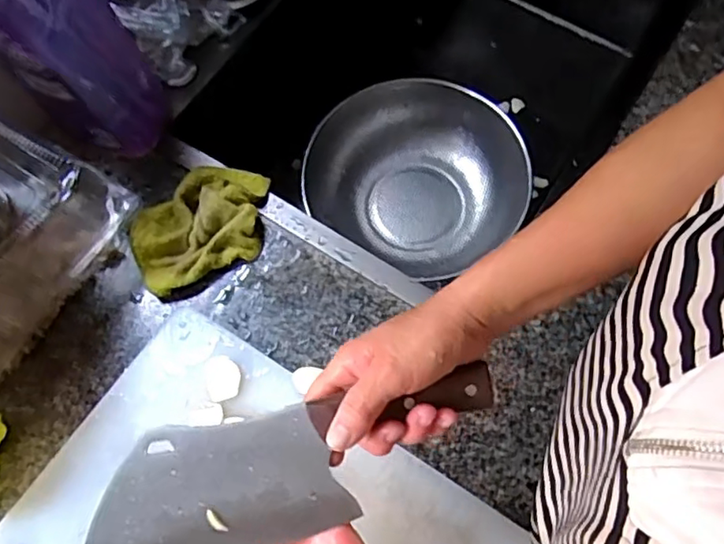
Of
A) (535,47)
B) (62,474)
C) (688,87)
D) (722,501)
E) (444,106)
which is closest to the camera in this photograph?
(722,501)

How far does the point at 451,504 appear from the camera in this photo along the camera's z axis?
0.472m

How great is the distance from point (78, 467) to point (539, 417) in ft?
1.256

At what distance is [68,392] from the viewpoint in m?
0.527

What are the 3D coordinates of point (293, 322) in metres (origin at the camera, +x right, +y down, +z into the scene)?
(-0.061, 0.046, 0.543)

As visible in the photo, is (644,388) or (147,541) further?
(147,541)

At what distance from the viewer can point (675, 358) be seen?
0.253m

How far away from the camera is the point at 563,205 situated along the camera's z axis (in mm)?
355

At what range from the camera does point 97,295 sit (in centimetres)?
56.0

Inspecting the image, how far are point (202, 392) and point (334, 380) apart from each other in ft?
0.586

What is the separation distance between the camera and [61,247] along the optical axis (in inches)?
22.06

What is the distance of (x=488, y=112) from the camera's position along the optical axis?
2.570 feet

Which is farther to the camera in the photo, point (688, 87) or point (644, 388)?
point (688, 87)

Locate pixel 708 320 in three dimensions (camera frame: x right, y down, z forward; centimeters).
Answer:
(14.2, 2.0, 23.7)

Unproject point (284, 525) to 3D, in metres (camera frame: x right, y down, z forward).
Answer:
(-0.047, 0.154, 0.362)

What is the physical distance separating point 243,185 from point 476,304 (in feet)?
1.020

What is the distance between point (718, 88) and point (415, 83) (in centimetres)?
48.6

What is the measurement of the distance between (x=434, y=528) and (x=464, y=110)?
1.743 feet

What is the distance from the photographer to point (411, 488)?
0.476m

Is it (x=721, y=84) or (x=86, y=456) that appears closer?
(x=721, y=84)

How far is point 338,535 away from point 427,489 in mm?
132

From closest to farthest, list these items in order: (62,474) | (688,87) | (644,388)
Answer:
(644,388)
(62,474)
(688,87)

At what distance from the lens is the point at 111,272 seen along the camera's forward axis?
1.867 feet
